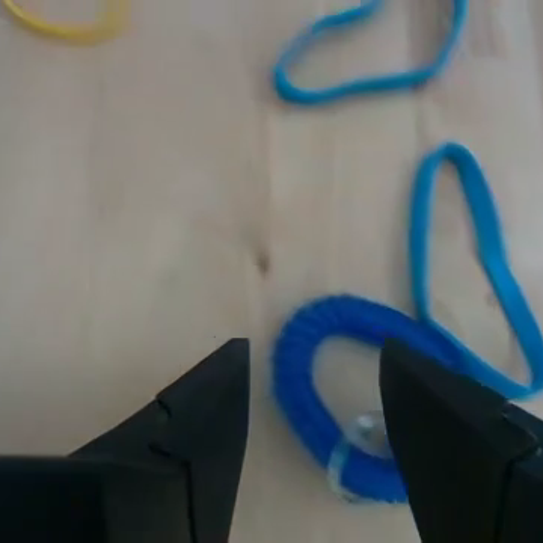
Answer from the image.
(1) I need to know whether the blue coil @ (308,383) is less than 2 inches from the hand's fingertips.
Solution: Yes
